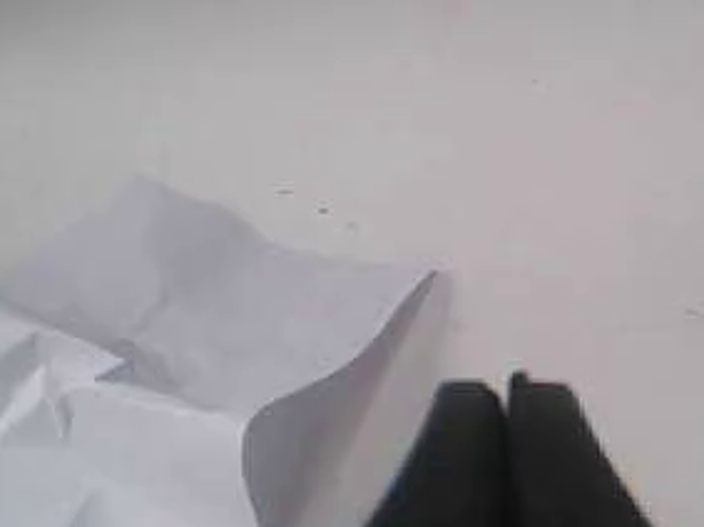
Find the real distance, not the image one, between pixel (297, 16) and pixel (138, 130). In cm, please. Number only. 8.9
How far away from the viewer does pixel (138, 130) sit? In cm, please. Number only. 43.8
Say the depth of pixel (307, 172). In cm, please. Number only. 41.0
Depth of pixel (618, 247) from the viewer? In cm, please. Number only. 36.8
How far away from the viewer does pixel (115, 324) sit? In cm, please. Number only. 35.0
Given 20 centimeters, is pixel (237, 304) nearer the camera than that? no
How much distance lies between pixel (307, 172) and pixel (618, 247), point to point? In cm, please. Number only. 10.8
